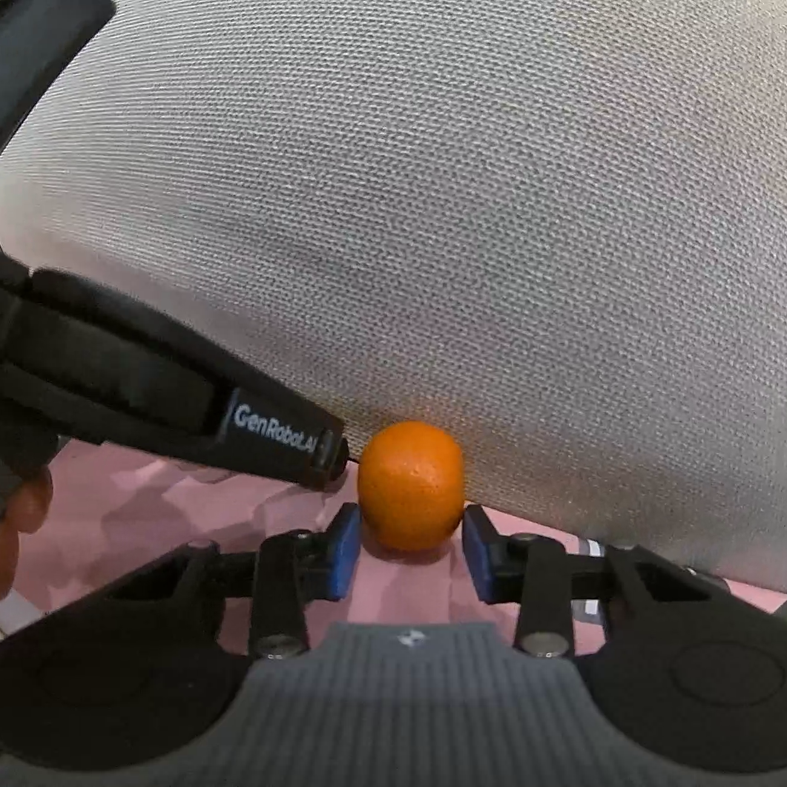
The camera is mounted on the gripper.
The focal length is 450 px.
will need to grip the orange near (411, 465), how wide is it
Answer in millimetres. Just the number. 32
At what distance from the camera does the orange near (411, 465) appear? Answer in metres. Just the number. 0.127
